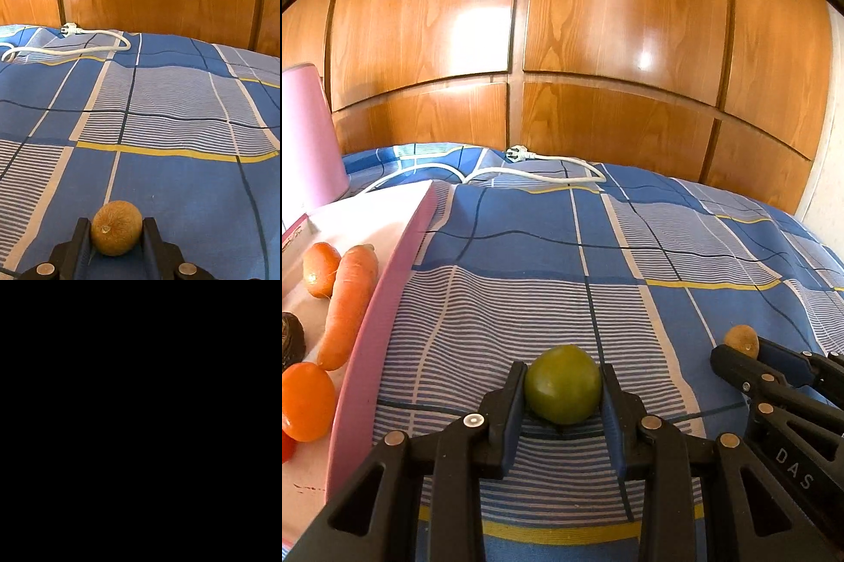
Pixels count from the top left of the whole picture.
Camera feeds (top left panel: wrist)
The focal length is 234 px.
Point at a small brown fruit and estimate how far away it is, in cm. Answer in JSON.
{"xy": [116, 232], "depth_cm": 10.3}
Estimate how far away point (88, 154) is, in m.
0.167
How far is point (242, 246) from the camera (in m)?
0.106
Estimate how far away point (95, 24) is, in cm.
39.7
